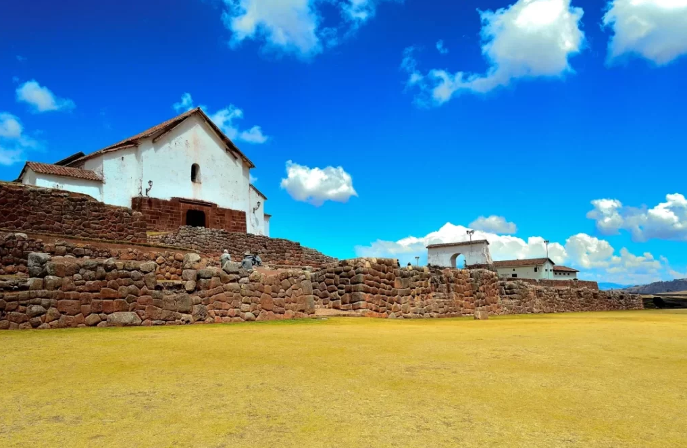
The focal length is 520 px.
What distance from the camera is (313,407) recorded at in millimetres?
3789

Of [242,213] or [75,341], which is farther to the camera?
[242,213]

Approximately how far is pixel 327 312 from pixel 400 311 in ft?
8.15

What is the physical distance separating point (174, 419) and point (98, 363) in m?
2.35

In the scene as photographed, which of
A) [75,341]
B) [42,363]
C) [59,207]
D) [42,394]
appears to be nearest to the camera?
[42,394]

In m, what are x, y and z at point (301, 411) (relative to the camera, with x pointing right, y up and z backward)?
(-0.30, -1.33, -3.71)

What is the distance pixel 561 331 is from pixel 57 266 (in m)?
8.80

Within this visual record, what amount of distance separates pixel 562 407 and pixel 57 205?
18830 millimetres

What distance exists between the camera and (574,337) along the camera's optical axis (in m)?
8.26

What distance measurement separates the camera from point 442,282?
1637 centimetres

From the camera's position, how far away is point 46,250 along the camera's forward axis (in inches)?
489

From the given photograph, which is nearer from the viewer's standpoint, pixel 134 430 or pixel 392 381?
pixel 134 430

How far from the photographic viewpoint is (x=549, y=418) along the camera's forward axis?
3.55 metres

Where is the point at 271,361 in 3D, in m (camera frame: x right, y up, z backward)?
(-0.78, -1.47, -5.62)

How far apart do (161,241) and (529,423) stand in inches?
832

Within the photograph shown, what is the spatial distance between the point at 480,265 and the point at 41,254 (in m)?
39.5

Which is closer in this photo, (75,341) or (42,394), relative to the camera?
(42,394)

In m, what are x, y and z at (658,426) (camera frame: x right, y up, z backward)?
(2.06, -1.32, -3.43)

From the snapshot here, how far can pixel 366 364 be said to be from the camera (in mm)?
5451

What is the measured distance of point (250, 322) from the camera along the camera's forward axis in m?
10.8

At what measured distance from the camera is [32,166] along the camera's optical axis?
85.1 feet

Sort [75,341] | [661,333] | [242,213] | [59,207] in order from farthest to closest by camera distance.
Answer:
1. [242,213]
2. [59,207]
3. [661,333]
4. [75,341]

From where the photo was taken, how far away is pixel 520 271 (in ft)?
196
